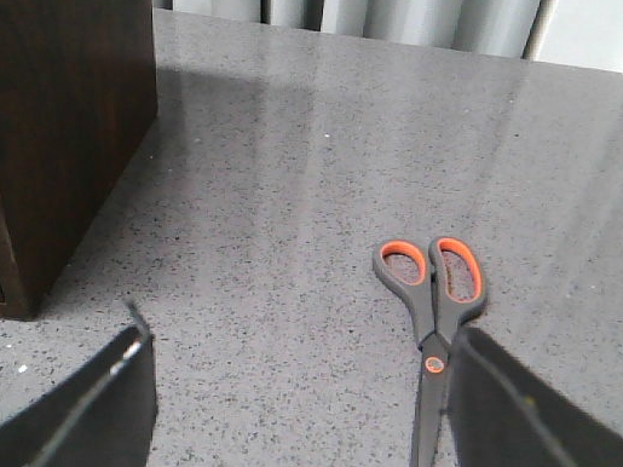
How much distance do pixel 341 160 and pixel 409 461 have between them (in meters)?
0.276

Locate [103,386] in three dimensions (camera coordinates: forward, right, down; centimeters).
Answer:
(8.9, -3.1, 2.2)

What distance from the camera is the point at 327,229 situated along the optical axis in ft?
1.462

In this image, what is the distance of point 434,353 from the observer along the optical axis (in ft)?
1.171

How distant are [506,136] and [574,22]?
0.217 meters

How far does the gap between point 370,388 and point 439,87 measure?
40.3 cm

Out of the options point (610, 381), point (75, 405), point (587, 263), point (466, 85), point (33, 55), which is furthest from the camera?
point (466, 85)

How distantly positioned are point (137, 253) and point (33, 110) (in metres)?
0.127

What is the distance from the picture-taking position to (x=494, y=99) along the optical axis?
0.632 m

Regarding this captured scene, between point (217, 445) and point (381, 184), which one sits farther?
point (381, 184)

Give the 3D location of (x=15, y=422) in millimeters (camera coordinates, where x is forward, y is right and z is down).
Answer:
(80, -39, 25)

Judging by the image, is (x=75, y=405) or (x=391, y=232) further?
(x=391, y=232)

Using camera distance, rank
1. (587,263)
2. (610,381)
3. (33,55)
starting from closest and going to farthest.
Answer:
(33,55)
(610,381)
(587,263)

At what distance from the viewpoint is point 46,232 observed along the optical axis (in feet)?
1.150

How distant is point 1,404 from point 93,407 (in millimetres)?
271

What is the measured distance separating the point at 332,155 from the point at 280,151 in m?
0.046

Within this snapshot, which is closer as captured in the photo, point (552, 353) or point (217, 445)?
point (217, 445)

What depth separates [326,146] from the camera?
533 mm

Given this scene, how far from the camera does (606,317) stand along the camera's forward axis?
0.404 metres

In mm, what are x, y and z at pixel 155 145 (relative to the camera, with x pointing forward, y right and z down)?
(504, -133, -75)

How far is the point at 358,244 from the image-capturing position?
17.17 inches

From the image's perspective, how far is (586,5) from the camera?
668 mm

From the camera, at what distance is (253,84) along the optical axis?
1.995ft
